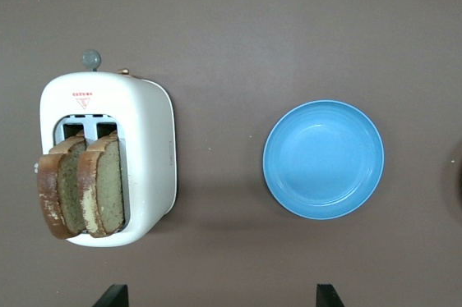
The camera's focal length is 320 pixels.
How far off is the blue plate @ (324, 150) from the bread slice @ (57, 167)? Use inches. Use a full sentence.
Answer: Going straight from the bread slice @ (57, 167) to the blue plate @ (324, 150) covers 15in.
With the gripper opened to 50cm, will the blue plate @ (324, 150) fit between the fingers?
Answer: yes
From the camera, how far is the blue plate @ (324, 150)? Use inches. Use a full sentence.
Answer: From the lens, the blue plate @ (324, 150) is about 21in away.
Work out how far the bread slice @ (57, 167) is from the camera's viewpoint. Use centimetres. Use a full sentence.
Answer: The bread slice @ (57, 167) appears at a camera distance of 33cm.
